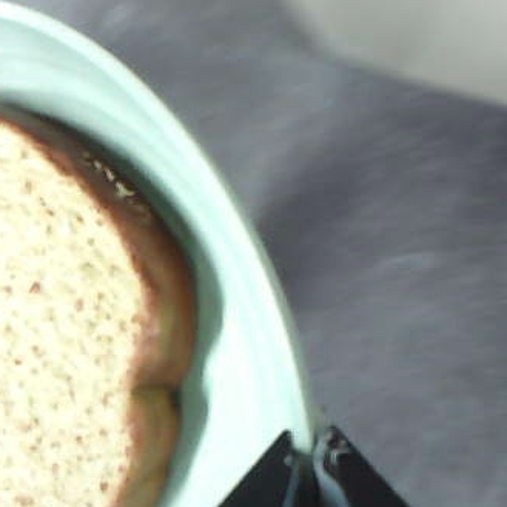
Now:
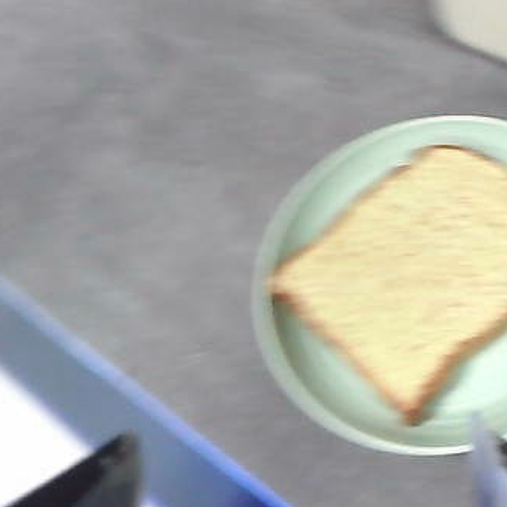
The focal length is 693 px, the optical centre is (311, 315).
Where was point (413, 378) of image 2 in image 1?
out of view
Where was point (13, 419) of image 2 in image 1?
out of view
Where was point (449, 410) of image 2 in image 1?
out of view
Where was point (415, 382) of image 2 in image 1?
out of view
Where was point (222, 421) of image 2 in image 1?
out of view
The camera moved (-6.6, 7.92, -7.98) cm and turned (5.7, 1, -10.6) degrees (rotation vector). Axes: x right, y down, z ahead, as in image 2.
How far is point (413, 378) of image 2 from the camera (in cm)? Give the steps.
Match in image 1: out of view, so can't triangulate
Depth ≈ 35.6 cm
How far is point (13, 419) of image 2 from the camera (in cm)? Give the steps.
Match in image 1: out of view, so can't triangulate
Depth ≈ 46.2 cm
